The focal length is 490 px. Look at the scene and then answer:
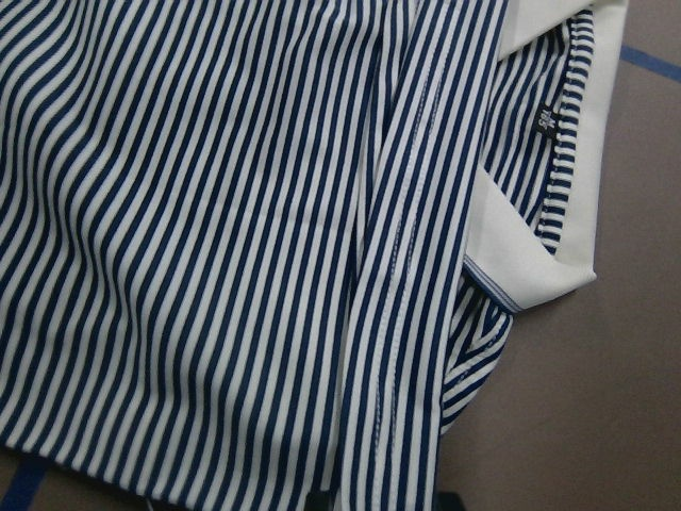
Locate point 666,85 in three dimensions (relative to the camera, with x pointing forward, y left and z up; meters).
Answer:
(0.268, -0.178, 0.092)

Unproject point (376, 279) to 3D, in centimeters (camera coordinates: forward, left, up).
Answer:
(19.7, -1.4, -1.0)

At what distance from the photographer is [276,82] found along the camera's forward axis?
8.69 inches

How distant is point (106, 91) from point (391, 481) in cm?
19.3

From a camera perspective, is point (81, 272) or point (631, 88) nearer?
point (81, 272)

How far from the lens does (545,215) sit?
0.228 metres

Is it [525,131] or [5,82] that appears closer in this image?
[5,82]

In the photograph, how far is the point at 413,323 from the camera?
192 millimetres

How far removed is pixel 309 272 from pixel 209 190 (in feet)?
0.180

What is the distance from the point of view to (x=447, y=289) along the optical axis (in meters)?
0.197

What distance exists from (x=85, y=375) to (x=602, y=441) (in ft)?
0.706

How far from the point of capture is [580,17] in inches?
10.01

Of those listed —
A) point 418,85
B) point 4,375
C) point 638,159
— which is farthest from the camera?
point 638,159

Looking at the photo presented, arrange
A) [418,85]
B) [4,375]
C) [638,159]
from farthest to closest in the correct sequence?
[638,159]
[418,85]
[4,375]

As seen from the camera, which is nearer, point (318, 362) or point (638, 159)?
point (318, 362)

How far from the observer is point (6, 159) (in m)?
0.198

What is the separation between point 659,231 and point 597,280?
45mm

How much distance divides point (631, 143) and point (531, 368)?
132mm

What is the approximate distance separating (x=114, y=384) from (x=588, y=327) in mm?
204

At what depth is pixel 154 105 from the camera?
0.210 metres

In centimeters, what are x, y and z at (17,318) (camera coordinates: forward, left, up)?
(18.5, 12.3, -2.5)

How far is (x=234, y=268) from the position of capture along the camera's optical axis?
0.199m

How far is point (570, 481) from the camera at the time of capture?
8.17 inches
